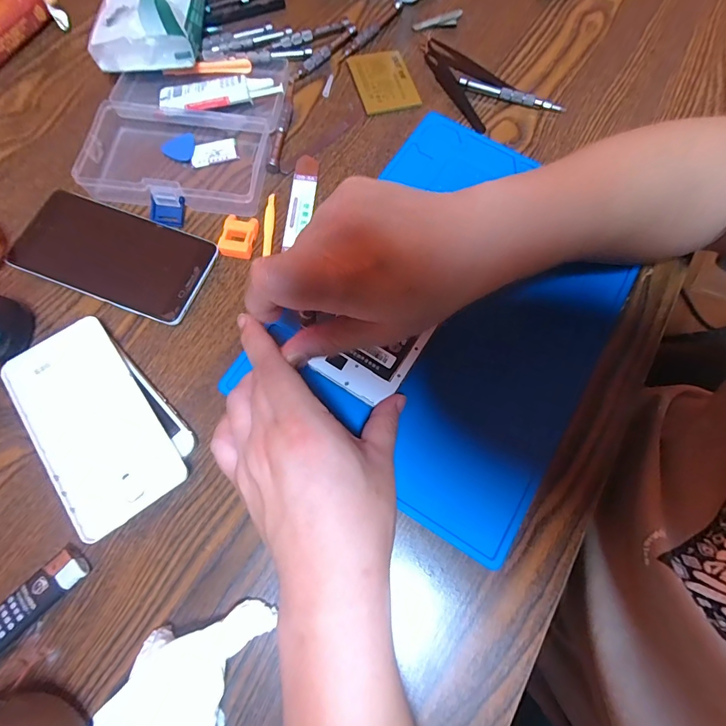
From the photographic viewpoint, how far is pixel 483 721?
0.233 m

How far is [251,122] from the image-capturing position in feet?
1.145

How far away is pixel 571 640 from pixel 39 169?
595 millimetres

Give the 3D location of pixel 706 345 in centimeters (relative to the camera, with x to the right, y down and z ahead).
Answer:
(49.2, -2.4, 56.5)

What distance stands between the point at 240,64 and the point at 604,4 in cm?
40.0

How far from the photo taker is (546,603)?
0.832 ft

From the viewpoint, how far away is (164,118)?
0.352 m

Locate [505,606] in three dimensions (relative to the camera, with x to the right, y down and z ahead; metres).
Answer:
(0.091, 0.156, 0.251)

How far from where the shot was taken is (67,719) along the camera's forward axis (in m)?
0.217

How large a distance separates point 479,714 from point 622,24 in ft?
2.104

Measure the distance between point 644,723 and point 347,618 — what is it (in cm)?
17.1

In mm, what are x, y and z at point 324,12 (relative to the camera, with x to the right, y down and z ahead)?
(-41, -375, 423)

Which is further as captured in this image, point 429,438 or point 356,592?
point 429,438

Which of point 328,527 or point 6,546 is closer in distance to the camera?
point 328,527

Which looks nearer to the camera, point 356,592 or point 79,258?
point 356,592

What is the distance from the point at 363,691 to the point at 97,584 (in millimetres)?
183

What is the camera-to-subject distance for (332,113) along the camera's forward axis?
378mm

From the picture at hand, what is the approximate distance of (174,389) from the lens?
288 millimetres

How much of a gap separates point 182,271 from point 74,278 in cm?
8.3

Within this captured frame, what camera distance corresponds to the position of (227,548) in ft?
0.844

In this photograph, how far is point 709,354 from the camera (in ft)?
1.816

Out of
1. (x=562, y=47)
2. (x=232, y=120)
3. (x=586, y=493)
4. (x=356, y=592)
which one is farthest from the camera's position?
(x=562, y=47)

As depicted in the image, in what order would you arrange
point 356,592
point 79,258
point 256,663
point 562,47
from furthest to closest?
point 562,47 → point 79,258 → point 256,663 → point 356,592
